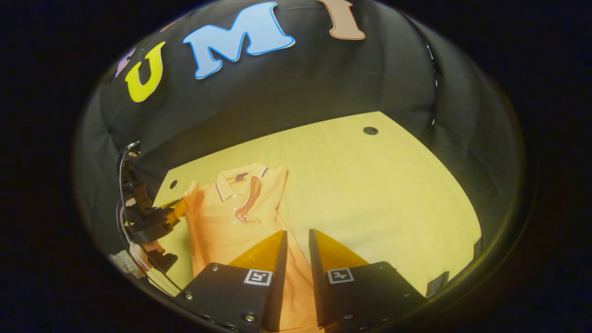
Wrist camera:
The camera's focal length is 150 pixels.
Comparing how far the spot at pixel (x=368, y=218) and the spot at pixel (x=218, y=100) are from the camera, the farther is the spot at pixel (x=218, y=100).
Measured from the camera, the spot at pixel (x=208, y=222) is 0.326 m away.
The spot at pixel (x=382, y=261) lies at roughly 0.180 m from the camera.
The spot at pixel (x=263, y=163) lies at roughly 0.470 m from the camera.
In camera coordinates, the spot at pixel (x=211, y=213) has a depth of 0.349 m.
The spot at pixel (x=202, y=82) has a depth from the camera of 0.352 m.
